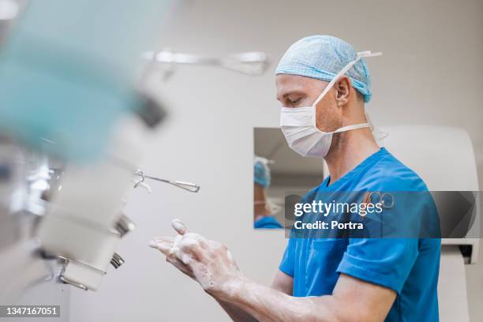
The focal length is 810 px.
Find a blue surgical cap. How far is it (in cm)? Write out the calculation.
Location: (325, 61)
Edge pixels: (286, 50), (368, 73)
Apparent size = sqrt((368 - 286)**2 + (73 - 50)**2) = 85 px
True size ~ 20.5 cm
Depth = focal length * true size / apparent size = 810 * 20.5 / 85 = 195.4 cm
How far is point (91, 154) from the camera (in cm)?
99.0
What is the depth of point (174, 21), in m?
0.994
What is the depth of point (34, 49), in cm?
97.8
